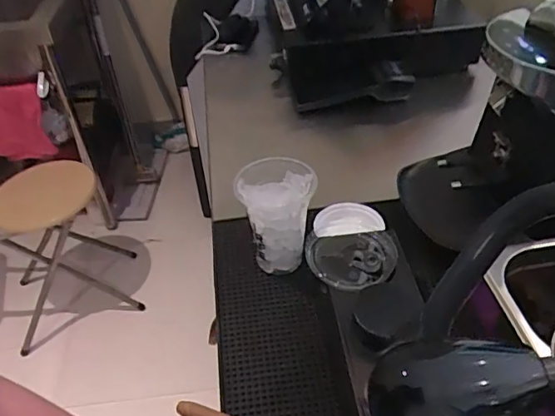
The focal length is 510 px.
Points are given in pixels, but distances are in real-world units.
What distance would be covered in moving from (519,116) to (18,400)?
563 millimetres

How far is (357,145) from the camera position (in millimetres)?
1184

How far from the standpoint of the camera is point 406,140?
118.0cm

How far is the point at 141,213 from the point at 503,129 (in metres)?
1.571

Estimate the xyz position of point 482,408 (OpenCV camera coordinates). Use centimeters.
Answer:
(4.7, 4.6, 11.8)

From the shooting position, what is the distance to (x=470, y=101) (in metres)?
1.147

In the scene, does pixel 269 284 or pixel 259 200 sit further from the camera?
pixel 269 284

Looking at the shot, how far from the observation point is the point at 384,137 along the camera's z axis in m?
1.158

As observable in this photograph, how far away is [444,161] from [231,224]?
11.72 inches

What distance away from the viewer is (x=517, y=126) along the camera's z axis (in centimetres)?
59.6

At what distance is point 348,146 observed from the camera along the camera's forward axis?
3.905 feet

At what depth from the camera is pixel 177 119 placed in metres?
2.123

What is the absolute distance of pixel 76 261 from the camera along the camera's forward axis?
181.4cm

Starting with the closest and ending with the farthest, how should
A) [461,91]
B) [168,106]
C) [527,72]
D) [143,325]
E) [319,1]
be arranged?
[527,72] → [319,1] → [461,91] → [143,325] → [168,106]

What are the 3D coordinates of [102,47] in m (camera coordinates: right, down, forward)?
(-0.578, -0.533, 1.692)

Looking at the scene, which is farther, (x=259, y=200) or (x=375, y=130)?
(x=375, y=130)

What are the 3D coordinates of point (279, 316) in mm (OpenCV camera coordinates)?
(3, 166, 779)

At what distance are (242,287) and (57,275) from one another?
1036mm

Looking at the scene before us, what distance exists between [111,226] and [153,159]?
414mm

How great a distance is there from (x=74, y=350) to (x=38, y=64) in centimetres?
90.1

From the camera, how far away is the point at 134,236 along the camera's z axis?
1.889m

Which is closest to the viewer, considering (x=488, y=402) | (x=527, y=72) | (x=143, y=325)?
(x=488, y=402)

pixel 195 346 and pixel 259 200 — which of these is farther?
pixel 195 346
